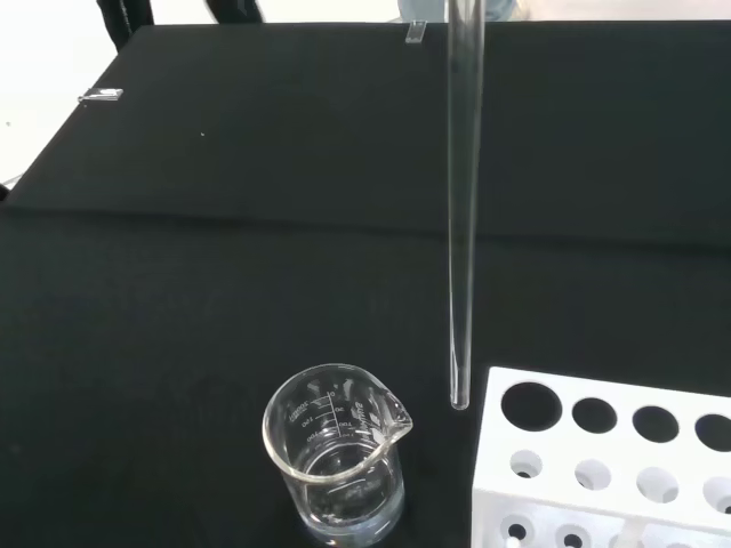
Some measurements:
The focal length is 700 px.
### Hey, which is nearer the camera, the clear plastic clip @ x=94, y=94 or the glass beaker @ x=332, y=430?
the glass beaker

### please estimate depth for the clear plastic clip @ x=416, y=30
approx. 79.5 centimetres

